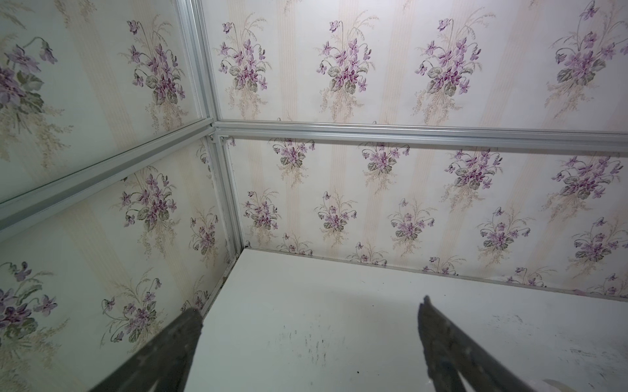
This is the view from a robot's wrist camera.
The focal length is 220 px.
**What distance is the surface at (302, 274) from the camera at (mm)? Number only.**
637

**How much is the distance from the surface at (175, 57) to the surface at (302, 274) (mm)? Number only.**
564

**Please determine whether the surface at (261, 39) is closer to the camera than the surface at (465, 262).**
yes

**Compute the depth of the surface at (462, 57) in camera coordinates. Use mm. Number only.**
440

